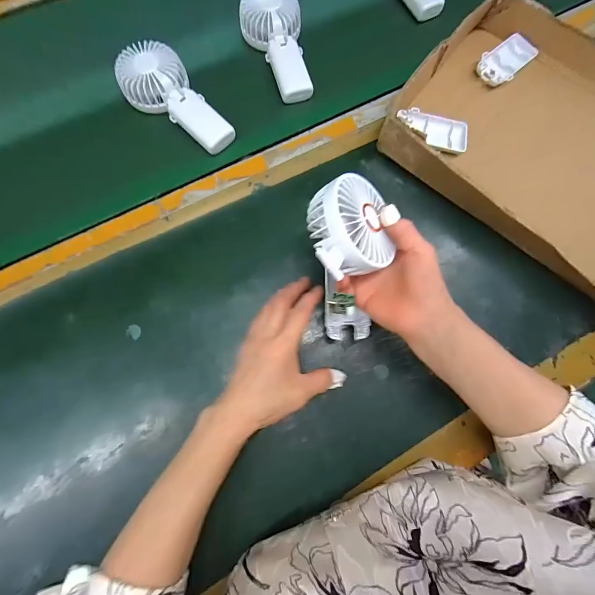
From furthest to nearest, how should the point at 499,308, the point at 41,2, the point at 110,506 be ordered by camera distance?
the point at 41,2
the point at 499,308
the point at 110,506

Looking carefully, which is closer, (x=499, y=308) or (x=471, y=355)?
(x=471, y=355)

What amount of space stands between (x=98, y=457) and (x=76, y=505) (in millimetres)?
43

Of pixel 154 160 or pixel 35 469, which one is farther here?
pixel 154 160

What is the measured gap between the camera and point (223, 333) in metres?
0.373

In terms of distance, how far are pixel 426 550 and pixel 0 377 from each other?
1.405 ft

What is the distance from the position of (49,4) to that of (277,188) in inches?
20.06

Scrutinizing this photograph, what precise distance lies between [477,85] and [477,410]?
0.440 m

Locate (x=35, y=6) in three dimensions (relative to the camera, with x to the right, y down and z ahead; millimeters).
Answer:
(-421, -470, 487)

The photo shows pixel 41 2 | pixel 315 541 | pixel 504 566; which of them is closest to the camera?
pixel 504 566

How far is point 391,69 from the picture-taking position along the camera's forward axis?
533 millimetres

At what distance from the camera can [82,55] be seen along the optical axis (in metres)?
0.513

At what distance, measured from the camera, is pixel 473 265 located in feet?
1.253

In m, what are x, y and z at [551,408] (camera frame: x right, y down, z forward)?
(0.211, 0.089, 0.277)

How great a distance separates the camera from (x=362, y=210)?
10.46 inches

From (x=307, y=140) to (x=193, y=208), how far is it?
0.575 feet

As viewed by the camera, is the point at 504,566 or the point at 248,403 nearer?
the point at 504,566

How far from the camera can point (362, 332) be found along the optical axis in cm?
33.5

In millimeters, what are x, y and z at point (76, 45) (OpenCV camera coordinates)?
(-367, -421, 510)

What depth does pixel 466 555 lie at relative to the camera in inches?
8.74

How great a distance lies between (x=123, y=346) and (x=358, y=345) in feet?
0.849

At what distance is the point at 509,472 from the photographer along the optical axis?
31.1 cm

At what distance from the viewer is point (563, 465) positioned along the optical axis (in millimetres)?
277
